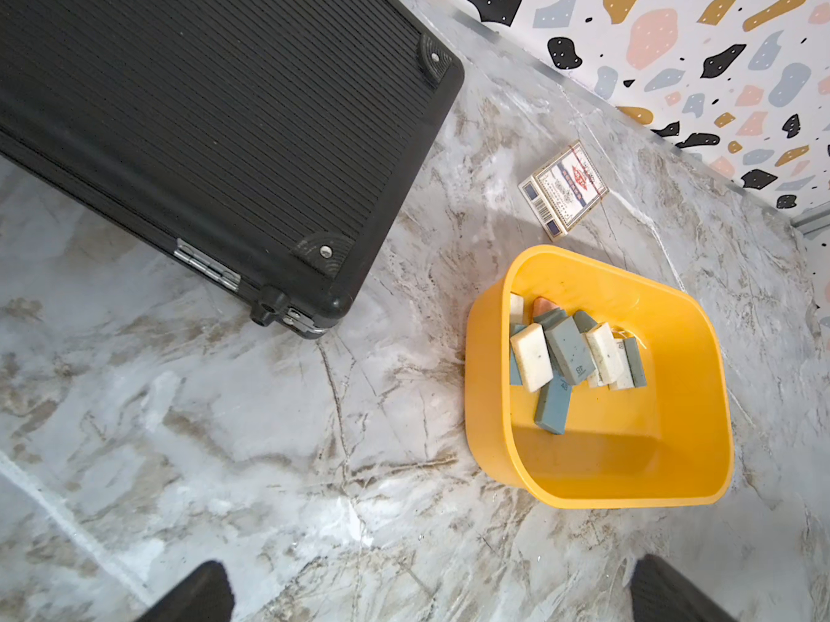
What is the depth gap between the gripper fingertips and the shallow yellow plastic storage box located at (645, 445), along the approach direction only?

0.242 metres in the pointing direction.

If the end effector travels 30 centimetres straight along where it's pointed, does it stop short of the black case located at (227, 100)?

no

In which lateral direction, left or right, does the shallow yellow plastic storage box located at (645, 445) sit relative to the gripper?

I'd say right.

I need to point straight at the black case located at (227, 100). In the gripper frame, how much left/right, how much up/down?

It's 0.101 metres left and 0.096 metres up in the gripper's frame.

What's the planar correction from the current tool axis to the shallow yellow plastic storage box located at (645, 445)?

Shift 0.198 metres right and 0.166 metres down.

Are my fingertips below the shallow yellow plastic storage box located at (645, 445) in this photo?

Yes.

